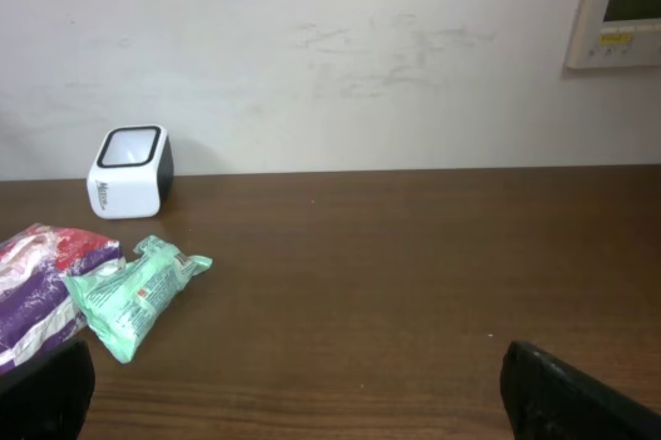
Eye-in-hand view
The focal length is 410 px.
### Report fingertip-to-green packet range. Answer in mm. Format: JSON
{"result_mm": 266}

